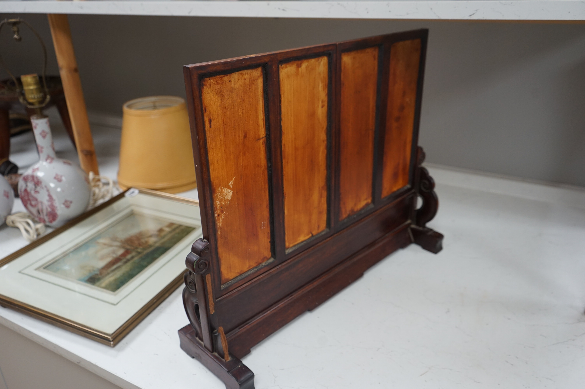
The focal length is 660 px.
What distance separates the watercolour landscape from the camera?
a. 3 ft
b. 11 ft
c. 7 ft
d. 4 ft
d.
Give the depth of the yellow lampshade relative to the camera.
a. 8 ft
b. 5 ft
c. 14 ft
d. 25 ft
b.
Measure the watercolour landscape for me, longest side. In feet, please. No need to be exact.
1 ft
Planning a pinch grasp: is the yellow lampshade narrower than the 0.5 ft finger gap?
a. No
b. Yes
a.
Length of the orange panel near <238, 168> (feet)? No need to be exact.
1 ft
